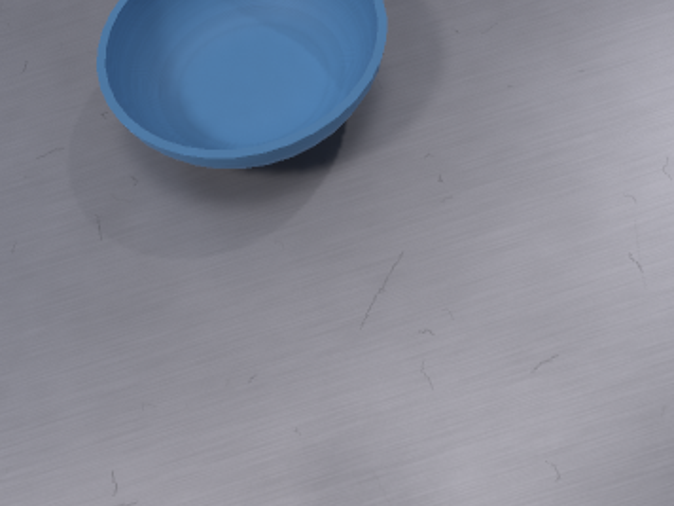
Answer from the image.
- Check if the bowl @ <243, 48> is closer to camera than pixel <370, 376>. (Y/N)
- N
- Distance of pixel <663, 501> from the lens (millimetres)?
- approx. 177 mm
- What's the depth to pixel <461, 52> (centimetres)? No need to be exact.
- approx. 25 cm
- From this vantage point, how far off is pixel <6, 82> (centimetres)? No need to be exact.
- approx. 26 cm
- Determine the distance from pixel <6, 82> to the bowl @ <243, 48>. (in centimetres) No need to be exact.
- approx. 10 cm
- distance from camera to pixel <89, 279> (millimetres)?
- approx. 219 mm
